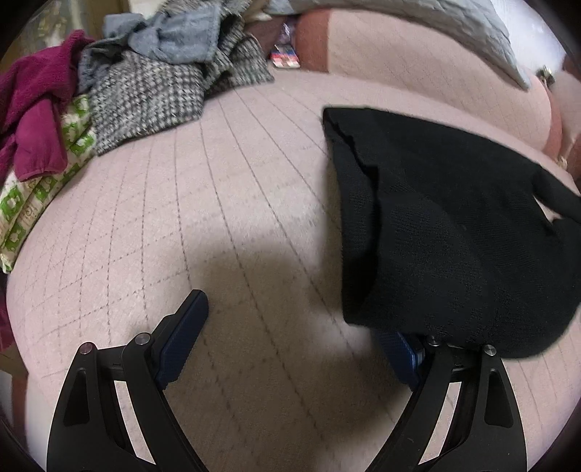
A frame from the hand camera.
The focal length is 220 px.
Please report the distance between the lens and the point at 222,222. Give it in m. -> 0.147
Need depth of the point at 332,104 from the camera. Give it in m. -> 0.259
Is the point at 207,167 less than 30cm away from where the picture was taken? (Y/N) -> Y
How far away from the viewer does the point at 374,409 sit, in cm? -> 7.6
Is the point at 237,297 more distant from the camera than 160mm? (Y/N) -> N
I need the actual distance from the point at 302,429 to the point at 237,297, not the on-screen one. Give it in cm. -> 7.7
